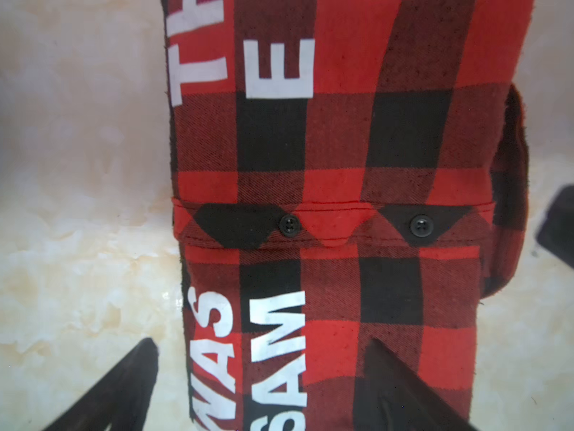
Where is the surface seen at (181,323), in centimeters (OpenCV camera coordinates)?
(-8.8, 8.3, 18.9)

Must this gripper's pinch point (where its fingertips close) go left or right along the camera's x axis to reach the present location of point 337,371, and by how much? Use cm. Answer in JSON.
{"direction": "right", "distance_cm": 4.4}

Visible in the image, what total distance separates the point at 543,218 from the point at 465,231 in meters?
0.128

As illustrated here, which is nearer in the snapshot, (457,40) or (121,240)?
(457,40)

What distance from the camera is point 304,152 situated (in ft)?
0.451

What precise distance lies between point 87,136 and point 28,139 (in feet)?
0.141

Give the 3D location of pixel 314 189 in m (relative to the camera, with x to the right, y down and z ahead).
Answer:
(0.015, -0.014, 0.143)

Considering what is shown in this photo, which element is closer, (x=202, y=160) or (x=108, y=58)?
(x=202, y=160)

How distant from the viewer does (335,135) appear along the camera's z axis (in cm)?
13.9

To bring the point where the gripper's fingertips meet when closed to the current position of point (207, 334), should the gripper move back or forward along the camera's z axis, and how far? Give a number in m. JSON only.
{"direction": "forward", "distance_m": 0.053}

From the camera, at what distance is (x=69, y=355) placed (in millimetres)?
177

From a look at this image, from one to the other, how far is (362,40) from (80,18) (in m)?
0.193

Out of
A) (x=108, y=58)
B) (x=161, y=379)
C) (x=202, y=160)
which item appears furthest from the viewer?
(x=161, y=379)

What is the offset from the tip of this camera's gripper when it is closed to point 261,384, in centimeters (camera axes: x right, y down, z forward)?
(-0.5, 5.1, 6.1)

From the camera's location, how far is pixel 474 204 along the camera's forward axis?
0.518ft

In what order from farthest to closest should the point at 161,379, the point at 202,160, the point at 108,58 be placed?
the point at 161,379
the point at 108,58
the point at 202,160

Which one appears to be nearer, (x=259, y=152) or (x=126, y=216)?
(x=259, y=152)

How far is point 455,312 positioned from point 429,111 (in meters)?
0.116

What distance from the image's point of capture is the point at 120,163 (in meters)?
0.169

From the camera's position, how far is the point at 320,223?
0.148m

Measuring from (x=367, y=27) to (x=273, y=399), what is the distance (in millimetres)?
210

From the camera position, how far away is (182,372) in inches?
7.63

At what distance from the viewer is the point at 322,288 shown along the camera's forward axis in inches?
6.13

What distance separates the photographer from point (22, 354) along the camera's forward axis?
17.0 centimetres

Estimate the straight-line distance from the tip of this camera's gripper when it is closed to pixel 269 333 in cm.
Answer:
6.0

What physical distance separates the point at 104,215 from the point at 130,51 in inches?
4.53

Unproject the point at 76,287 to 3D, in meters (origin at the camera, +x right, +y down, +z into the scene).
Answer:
(-0.167, 0.053, 0.172)
